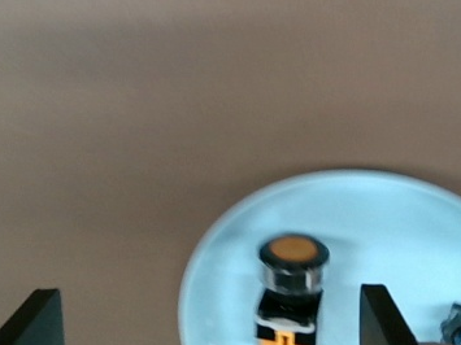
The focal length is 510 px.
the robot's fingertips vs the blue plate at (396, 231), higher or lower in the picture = lower
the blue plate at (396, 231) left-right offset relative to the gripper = right: 3.2 inches
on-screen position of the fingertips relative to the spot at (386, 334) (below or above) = above
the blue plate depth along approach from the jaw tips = 3.0 inches
